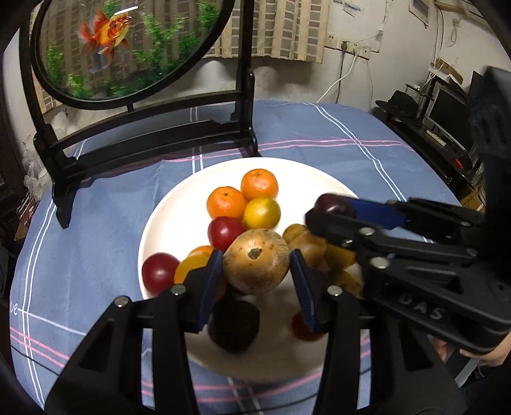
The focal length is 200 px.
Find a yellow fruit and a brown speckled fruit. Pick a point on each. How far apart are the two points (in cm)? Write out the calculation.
Yellow fruit: pixel (262, 212), depth ≈ 19.8 cm
Brown speckled fruit: pixel (255, 262), depth ≈ 11.4 cm
Difference in the image plane ≈ 2.6 cm
Depth difference = 19.8 − 11.4 = 8.4 cm
Total distance = √(difference in the image plane² + depth difference²) = √(2.6² + 8.4²) = 8.8 cm
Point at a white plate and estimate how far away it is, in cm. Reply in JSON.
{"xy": [160, 220], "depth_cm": 19.5}
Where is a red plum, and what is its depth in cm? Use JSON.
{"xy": [225, 231], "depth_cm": 17.8}
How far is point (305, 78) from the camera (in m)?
0.841
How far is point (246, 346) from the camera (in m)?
0.124
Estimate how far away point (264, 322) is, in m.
0.153
